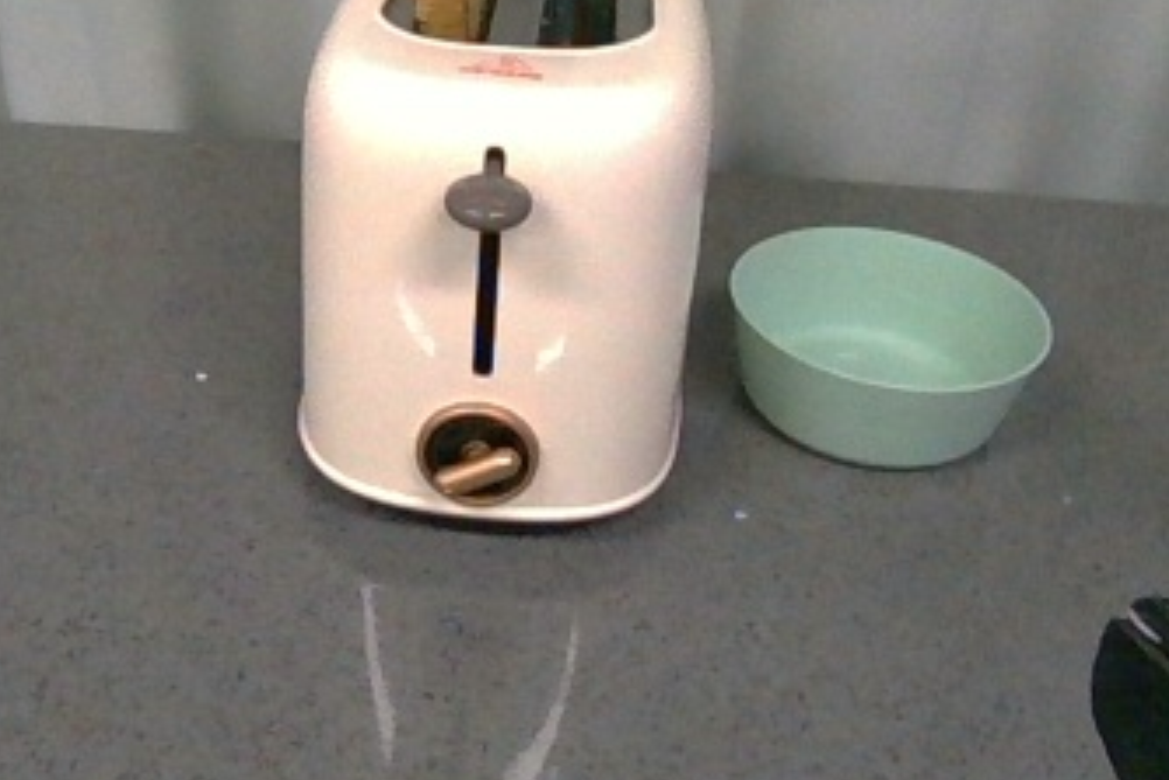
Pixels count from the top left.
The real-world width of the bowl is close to 4.5 inches.
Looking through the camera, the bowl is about 23.1 inches away.
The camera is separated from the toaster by 16.4 inches.
